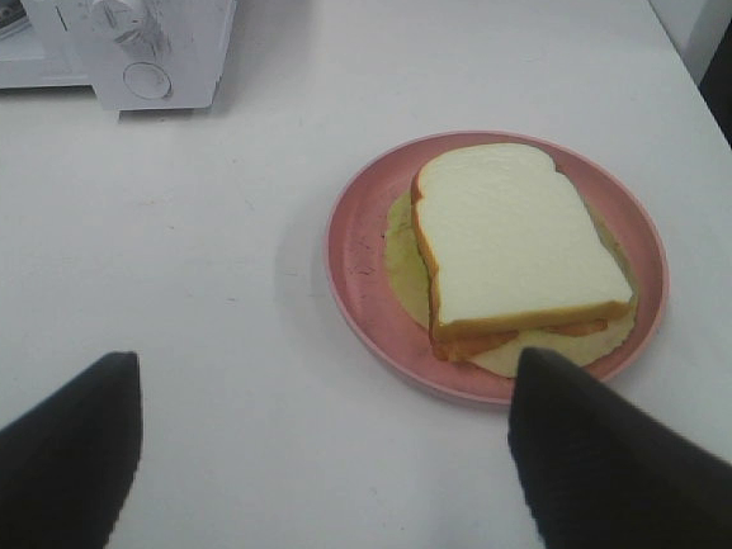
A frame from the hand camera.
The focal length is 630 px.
- how wide is the round button @ 146,79, more than 3 inches?
A: Yes
B: No
- B
- What's the z-distance of the round button @ 146,79 from the camera?
A: 6 inches
B: 11 inches
C: 20 inches
- C
